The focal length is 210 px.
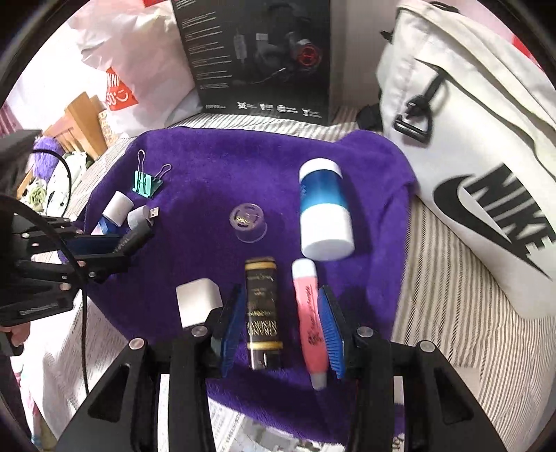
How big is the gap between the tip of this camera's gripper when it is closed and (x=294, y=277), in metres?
0.018

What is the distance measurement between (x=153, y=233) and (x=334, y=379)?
0.591 ft

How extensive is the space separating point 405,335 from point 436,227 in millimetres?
109

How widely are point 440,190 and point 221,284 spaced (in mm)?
194

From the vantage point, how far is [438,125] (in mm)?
114

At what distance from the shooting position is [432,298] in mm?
138

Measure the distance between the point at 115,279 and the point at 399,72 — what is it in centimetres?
32.5

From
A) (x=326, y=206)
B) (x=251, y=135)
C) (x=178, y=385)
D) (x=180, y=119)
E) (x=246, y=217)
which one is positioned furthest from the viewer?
(x=180, y=119)

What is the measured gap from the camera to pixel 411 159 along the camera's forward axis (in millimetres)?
151

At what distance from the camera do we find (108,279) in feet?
0.533

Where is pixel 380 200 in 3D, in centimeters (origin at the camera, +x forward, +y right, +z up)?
(15.9, 7.9, 3.0)

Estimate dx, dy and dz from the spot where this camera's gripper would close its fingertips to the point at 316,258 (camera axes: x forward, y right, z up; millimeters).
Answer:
(21, 23, 21)

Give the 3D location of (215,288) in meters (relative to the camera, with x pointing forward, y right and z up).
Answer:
(0.135, -0.045, -0.035)

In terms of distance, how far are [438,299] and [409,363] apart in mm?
108

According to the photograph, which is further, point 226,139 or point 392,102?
point 226,139

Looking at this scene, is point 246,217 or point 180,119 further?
point 180,119

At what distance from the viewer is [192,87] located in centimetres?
26.4

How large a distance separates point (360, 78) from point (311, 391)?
1.229 feet

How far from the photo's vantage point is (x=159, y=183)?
214 millimetres

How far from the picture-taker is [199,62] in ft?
0.699

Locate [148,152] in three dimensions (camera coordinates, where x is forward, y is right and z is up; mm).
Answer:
(238, -186, 116)

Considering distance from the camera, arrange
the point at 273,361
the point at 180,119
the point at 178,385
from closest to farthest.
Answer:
the point at 178,385, the point at 273,361, the point at 180,119

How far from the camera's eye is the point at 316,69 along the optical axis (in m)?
0.187

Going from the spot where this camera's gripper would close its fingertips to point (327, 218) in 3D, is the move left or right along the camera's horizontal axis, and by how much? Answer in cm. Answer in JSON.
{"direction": "right", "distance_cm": 2.8}

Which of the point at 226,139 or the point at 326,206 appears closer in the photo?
the point at 326,206

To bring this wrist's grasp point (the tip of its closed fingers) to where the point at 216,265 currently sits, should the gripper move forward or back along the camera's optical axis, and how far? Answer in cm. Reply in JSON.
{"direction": "forward", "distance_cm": 3.5}

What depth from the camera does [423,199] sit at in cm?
16.8
